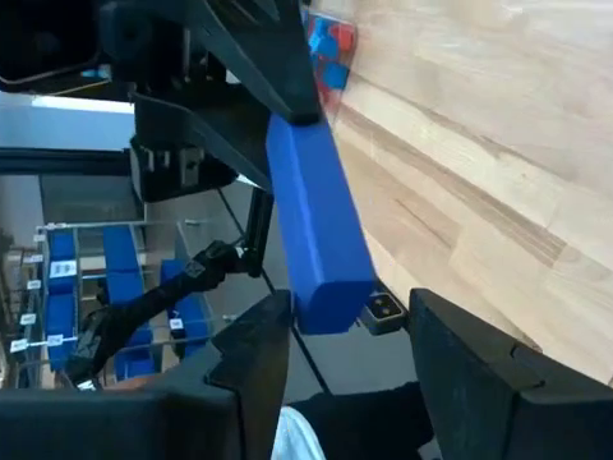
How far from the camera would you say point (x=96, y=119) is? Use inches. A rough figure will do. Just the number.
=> 154
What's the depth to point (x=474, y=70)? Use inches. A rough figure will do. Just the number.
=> 16
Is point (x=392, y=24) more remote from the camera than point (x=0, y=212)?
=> no
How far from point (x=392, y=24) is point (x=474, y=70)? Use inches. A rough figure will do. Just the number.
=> 6
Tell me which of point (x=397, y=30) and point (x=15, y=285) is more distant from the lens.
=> point (x=15, y=285)
